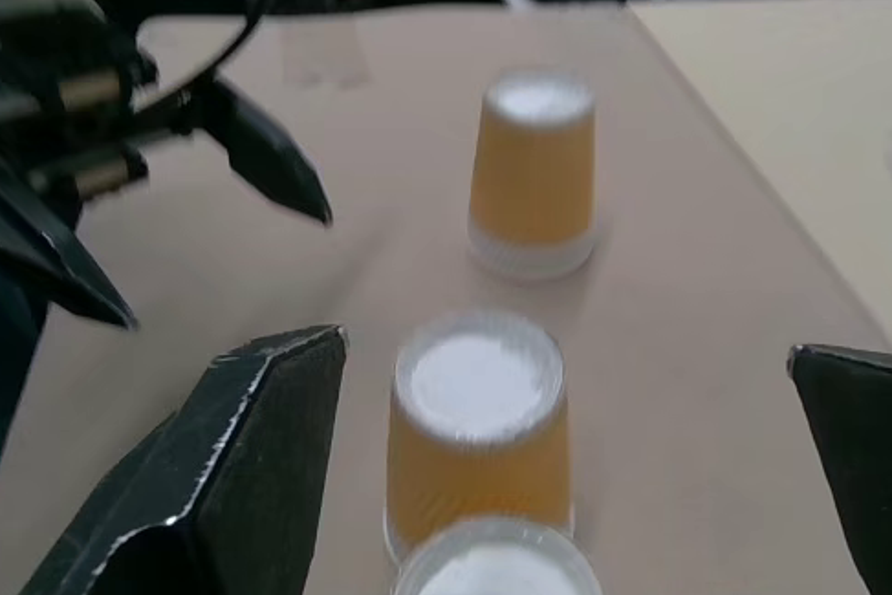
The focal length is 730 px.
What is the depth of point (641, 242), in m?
0.414
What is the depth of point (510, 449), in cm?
20.9
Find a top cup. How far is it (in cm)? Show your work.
Position in the image: (532, 211)
Endpoints: (532, 72), (532, 279)
Apparent span = 279 - 72 = 207 px
True span ≈ 10.0 cm
Depth = focal length × true span / apparent span = 730 × 10.0 / 207 = 35.3 cm
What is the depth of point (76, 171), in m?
0.230
